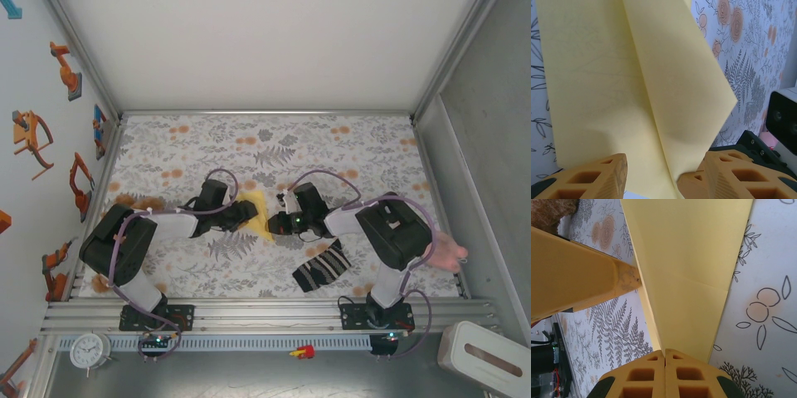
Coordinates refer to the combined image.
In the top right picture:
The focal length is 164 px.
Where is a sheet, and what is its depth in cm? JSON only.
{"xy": [635, 83], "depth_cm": 10.4}
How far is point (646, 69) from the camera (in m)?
0.098
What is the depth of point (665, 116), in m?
0.107
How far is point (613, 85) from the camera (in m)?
0.093
